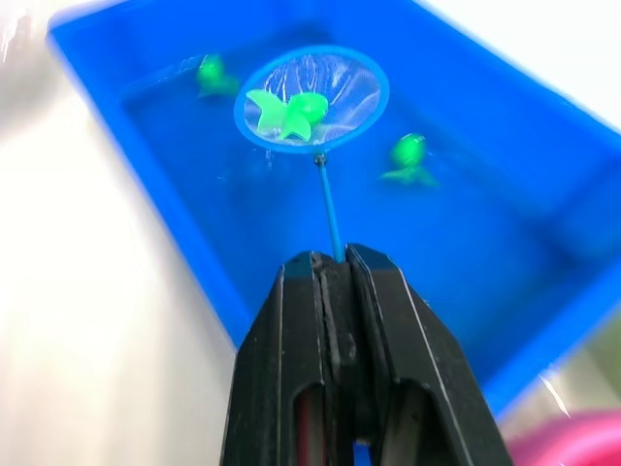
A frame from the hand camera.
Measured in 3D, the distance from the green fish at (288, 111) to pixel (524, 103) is 0.12 meters.
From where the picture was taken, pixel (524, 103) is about 0.20 meters away.
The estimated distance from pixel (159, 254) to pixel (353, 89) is 0.15 meters.
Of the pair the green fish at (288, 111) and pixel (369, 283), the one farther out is the green fish at (288, 111).
